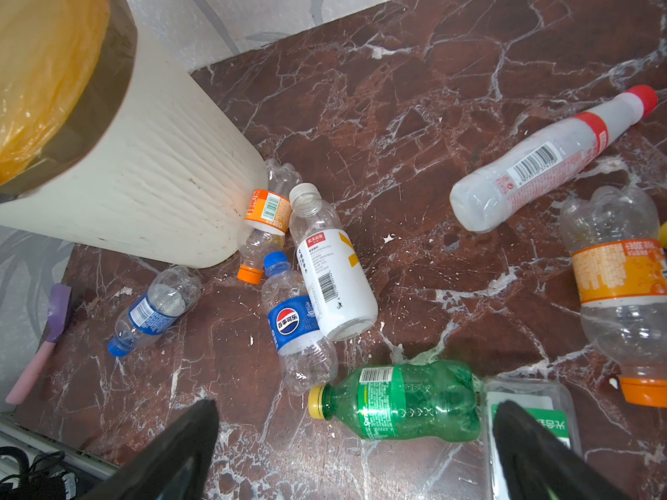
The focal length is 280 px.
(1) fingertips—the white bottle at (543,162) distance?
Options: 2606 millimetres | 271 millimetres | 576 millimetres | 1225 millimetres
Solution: 271 millimetres
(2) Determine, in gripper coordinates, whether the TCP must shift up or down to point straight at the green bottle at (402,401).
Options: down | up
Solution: down
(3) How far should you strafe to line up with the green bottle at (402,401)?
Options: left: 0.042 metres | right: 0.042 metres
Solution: right: 0.042 metres
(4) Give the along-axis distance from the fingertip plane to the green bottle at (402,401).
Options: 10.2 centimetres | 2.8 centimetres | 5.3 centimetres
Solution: 10.2 centimetres
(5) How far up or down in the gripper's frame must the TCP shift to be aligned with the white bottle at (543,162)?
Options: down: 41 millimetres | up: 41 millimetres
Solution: up: 41 millimetres
